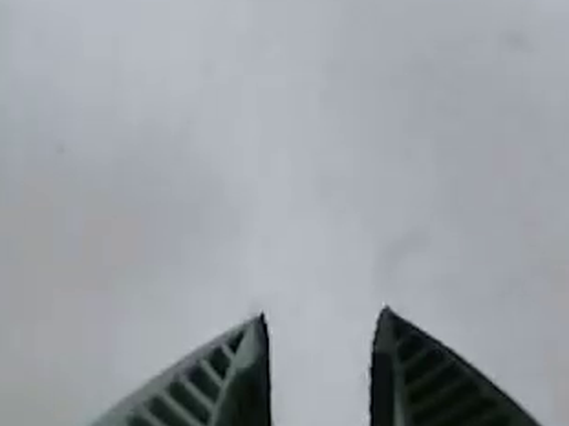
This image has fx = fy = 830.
**Question:** What's the as-the-crow-flies distance from pixel (6, 214) to pixel (423, 39)? (in m)
**Answer:** 0.101

**Question:** What's the distance to pixel (423, 39) from the camera position? (in m)
**Answer:** 0.192

**Question:** What distance is there between pixel (13, 79) and pixel (194, 183)? (in m)
**Answer:** 0.045

**Question:** How far off is pixel (524, 19) from whoever took this picture? (in m)
**Answer:** 0.196

